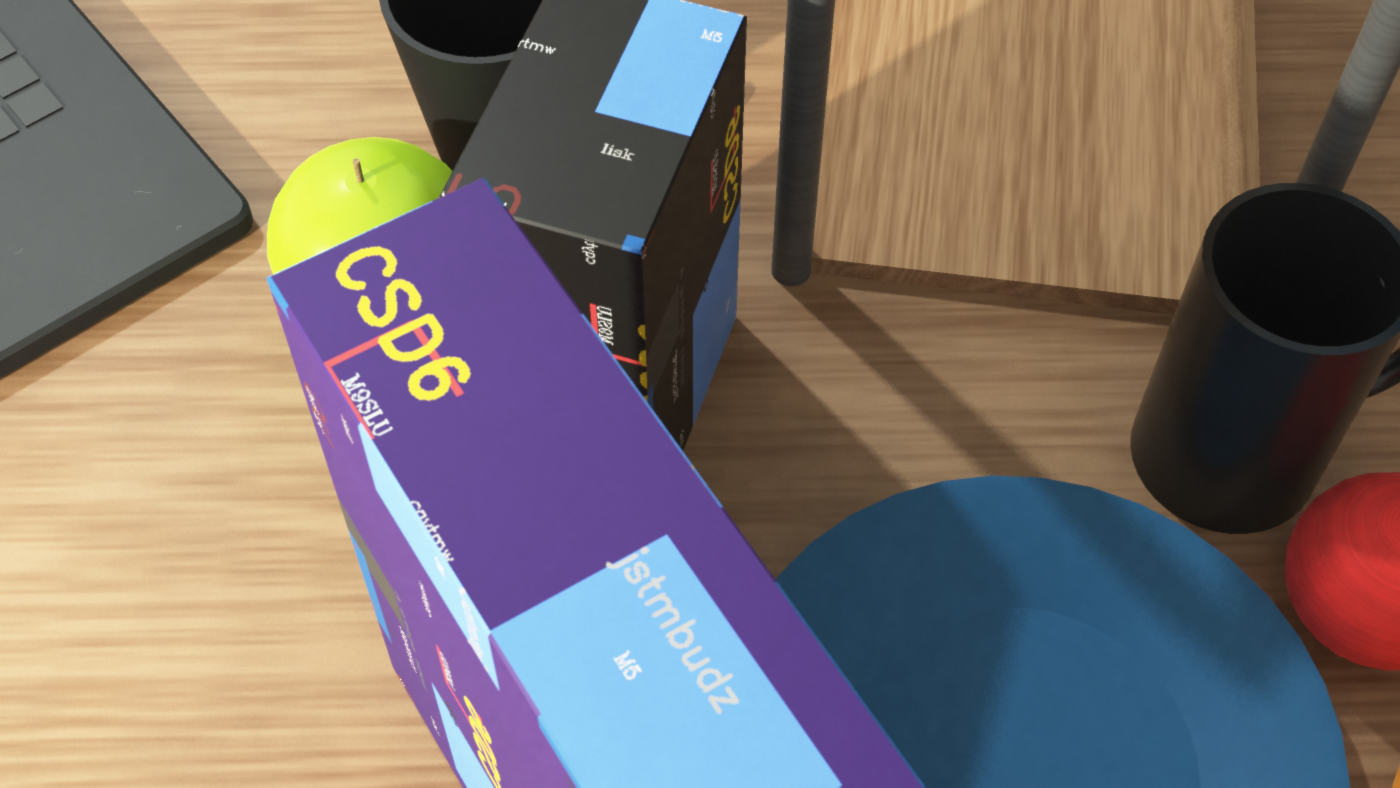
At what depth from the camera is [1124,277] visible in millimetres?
677

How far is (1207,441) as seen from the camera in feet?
1.94

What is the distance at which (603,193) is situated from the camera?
510mm

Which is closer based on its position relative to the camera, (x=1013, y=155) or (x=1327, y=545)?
(x=1327, y=545)

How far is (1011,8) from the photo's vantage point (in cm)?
75.1

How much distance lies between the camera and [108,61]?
730 millimetres

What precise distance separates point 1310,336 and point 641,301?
0.25 m

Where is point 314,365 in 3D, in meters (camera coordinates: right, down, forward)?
(-0.088, -0.006, 0.418)

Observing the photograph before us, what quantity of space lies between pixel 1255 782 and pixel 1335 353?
137 millimetres

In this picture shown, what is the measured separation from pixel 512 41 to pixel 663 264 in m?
0.22

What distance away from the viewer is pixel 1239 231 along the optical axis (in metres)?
0.58

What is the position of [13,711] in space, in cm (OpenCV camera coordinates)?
(-22.1, 10.2, 59.2)

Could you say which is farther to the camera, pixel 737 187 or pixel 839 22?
pixel 839 22

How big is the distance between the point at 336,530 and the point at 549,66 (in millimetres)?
188

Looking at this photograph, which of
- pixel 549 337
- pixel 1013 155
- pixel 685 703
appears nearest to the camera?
pixel 685 703

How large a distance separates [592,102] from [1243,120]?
1.018 feet

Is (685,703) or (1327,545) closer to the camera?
(685,703)

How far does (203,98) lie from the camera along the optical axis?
28.95 inches

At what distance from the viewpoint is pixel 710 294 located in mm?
614

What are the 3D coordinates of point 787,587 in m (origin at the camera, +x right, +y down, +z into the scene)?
(0.028, 0.063, 0.596)

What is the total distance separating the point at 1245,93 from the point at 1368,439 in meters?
0.16

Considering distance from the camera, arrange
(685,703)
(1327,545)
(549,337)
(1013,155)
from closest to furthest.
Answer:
(685,703), (549,337), (1327,545), (1013,155)

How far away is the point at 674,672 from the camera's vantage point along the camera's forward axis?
367mm
